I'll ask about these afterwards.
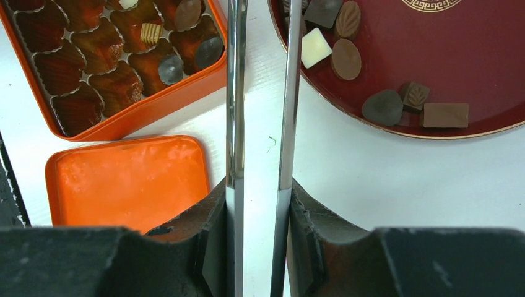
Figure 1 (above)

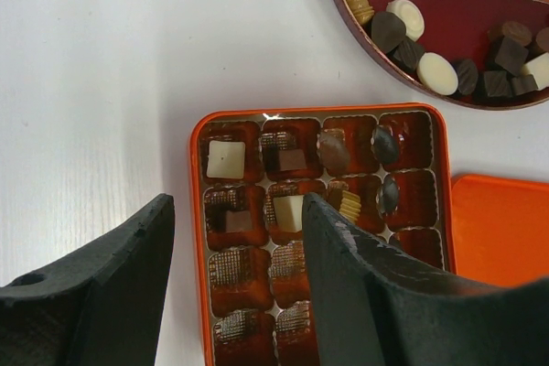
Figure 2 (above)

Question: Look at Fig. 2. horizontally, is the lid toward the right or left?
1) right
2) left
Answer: 1

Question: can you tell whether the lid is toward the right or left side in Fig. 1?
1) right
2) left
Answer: 2

